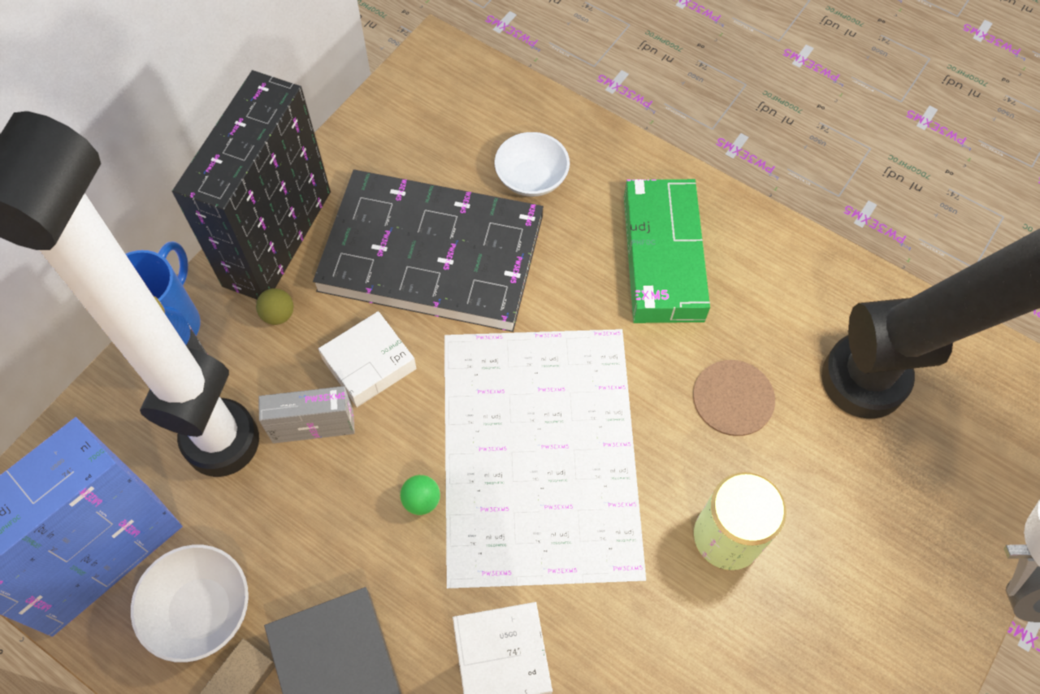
Q: what is the distance from camera to the ball at (275, 306) minus the distance to the can at (739, 521)
Report lengths in inches. Roughly is fine. Answer in a sentence.
A: Taking the can at (739, 521) as the reference, the ball at (275, 306) is farther away by 7 inches.
Q: camera to the box at (665, 251) distance pls
Report lengths in inches. Roughly is fine. Answer in a sentence.
A: Seen from the camera, the box at (665, 251) lies at a depth of 47 inches.
Q: How far away does the surface at (1029, 263) sit from the point where this was shot? Report lengths in inches. Roughly is fine. Tell me briefly.
A: The surface at (1029, 263) is at a depth of 30 inches.
Q: Find the distance between the ball at (275, 306) and the box at (665, 251). Report lengths in inches. Roughly is fine. Answer in a sentence.
A: A string stretched from the ball at (275, 306) to the box at (665, 251) would measure 18 inches.
Q: Does the surface at (335, 618) sit beyond the 88 inches mark from the camera?
A: No
Q: So how far away from us is the surface at (873, 84) in this picture? Report lengths in inches. Roughly is fine. Answer in a sentence.
A: Measured from the camera, the surface at (873, 84) is 99 inches away.
